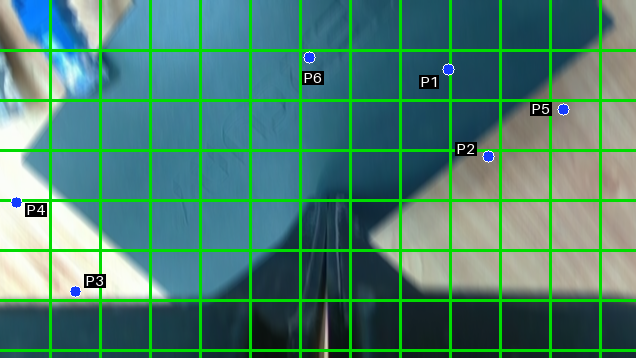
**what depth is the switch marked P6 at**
13.8 cm.

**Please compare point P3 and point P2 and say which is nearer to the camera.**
Point P2.

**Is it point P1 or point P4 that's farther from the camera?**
Point P4.

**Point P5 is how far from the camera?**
15.4 cm.

